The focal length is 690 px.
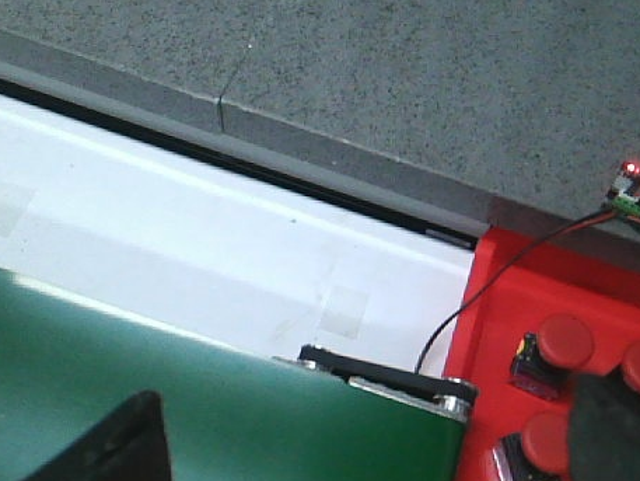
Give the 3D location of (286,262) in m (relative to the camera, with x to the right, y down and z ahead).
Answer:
(-0.026, 0.018, 0.544)

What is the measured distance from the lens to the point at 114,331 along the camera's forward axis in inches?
17.17

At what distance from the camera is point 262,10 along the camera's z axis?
1.806 feet

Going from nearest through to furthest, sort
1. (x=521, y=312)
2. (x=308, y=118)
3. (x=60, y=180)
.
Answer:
(x=308, y=118) → (x=521, y=312) → (x=60, y=180)

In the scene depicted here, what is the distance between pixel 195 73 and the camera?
0.514 metres

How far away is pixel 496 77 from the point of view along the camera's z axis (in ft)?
1.734

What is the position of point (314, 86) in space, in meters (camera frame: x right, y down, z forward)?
(-0.004, -0.114, 0.514)

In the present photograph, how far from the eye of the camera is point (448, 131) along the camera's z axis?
500 mm

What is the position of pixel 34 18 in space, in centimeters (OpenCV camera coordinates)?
(-21.1, -16.4, 53.2)

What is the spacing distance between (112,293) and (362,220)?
20.1 centimetres

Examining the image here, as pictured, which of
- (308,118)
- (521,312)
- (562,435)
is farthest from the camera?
(521,312)

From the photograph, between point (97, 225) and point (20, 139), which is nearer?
point (97, 225)

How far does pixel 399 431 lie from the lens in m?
0.411

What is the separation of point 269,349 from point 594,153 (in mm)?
277

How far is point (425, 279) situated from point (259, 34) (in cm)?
23.0

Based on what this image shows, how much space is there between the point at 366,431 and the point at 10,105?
0.419m

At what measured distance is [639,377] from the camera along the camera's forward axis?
16.96 inches

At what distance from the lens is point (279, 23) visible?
54.5 centimetres

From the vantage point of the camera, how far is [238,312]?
1.706 feet

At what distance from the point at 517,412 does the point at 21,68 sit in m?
0.459

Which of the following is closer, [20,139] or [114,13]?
[114,13]

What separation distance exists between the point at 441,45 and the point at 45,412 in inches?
15.05
